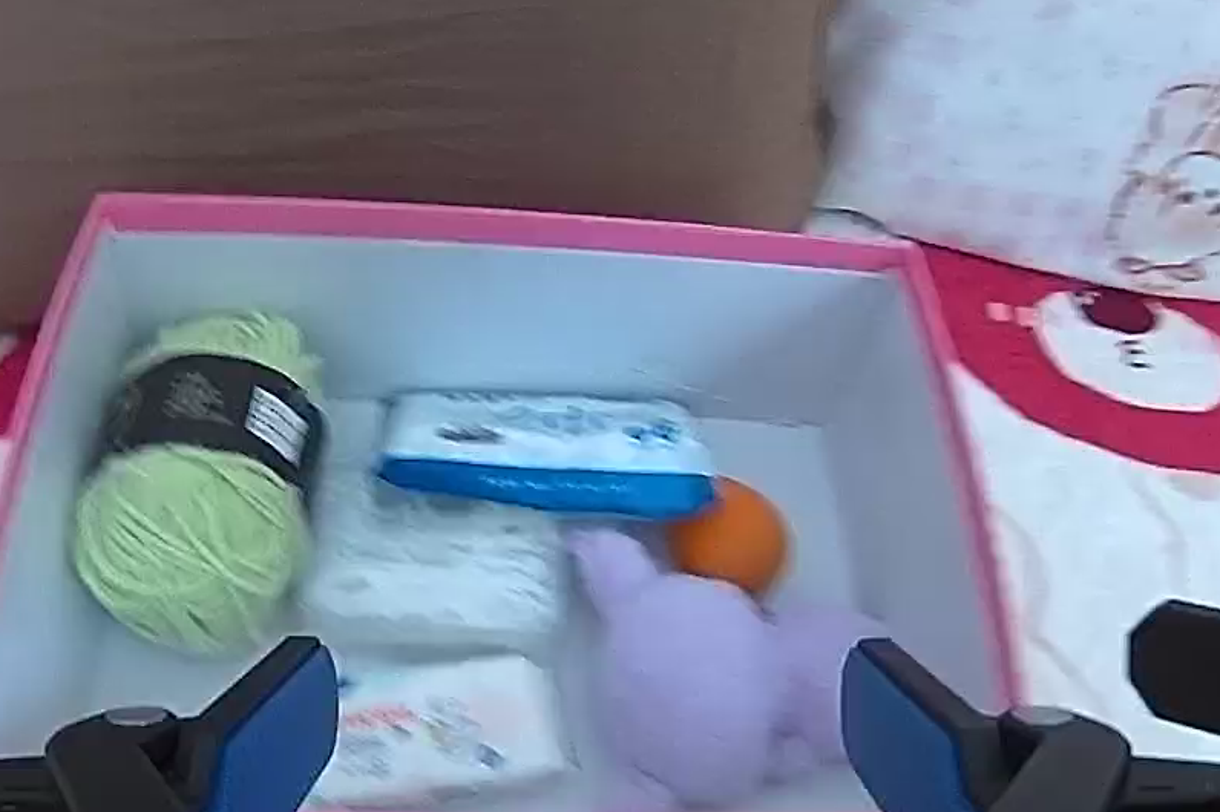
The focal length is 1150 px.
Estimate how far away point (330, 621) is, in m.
0.371
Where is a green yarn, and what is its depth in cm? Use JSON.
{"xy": [187, 543], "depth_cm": 32.8}
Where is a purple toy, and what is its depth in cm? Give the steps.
Location: (716, 694)
Edges: (657, 791), (728, 583)
Apparent span = √((728 − 657)² + (791 − 583)²) = 220 px
Actual span ≈ 7.3 cm
Depth = focal length × actual span ÷ apparent span = 1150 × 7.3 ÷ 220 = 38.2 cm
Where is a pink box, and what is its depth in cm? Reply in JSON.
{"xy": [810, 363], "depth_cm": 43.4}
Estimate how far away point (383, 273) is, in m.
0.389
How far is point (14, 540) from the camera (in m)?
0.295
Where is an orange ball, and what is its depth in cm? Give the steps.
Location: (724, 543)
Edges: (683, 517), (787, 550)
Apparent span = √((787 − 683)² + (550 − 517)²) = 109 px
Actual span ≈ 3.9 cm
Depth = focal length × actual span ÷ apparent span = 1150 × 3.9 ÷ 109 = 41.1 cm
